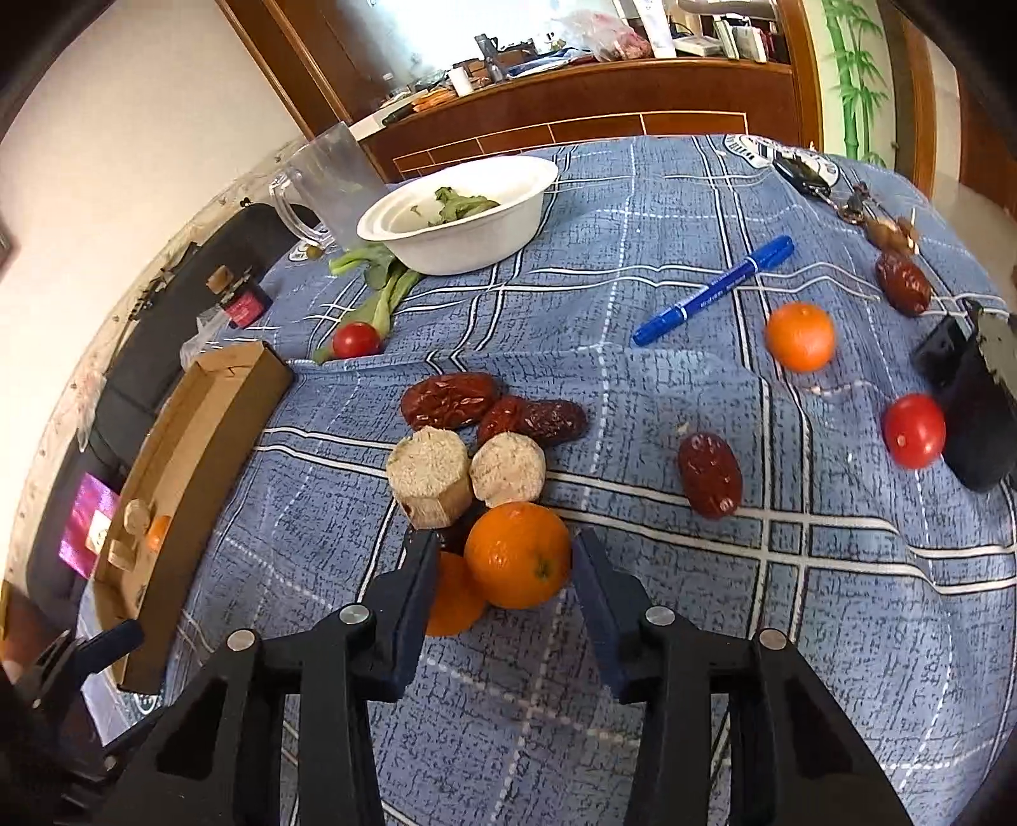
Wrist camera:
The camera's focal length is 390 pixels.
For moving the white bowl located at (475, 242) to the orange located at (517, 546), state the direction in the image: up or down.
down
The tangerine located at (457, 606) is fixed. To meet it, should the white bowl located at (475, 242) go farther from the camera or closer to the camera? Reply with one of those two words.
closer
Is the orange located at (517, 546) less wide than 0.016 m? Write 1 for yes and 0 for no.
0
In camera depth, does carrying the white bowl located at (475, 242) to the orange located at (517, 546) take it farther from the lens or closer to the lens?
closer
Tell me if the white bowl located at (475, 242) is up or down from the tangerine in this photo.
up
